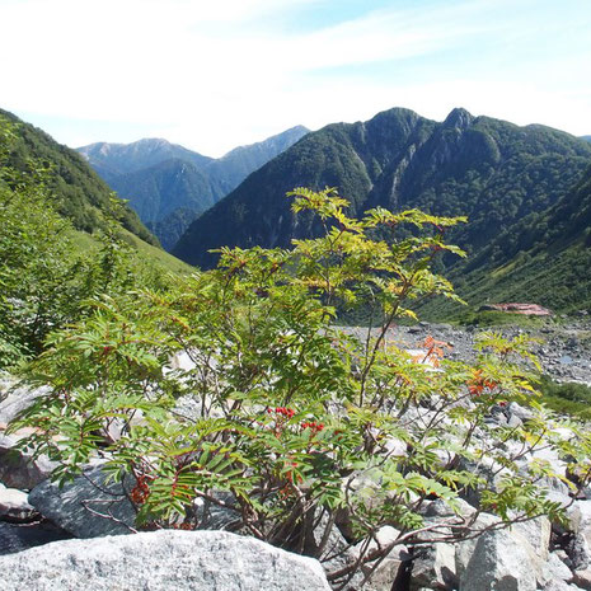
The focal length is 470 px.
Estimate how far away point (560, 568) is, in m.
4.762
